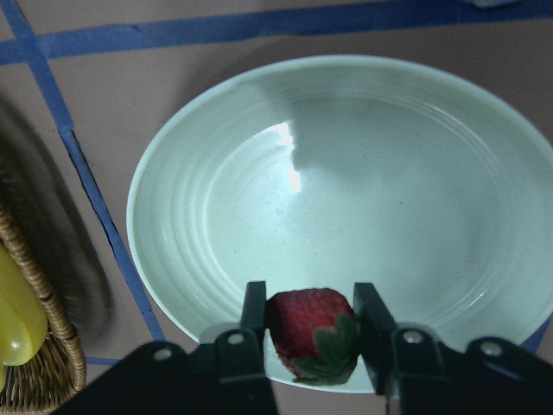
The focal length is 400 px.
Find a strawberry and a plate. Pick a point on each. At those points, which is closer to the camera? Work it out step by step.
Strawberry: pixel (312, 324), depth ~ 12.6 cm
Plate: pixel (337, 170), depth ~ 17.4 cm
Comparison: 12.6 < 17.4
Closer: strawberry
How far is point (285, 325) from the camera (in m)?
0.128
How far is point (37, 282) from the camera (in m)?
0.201
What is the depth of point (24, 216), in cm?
22.8
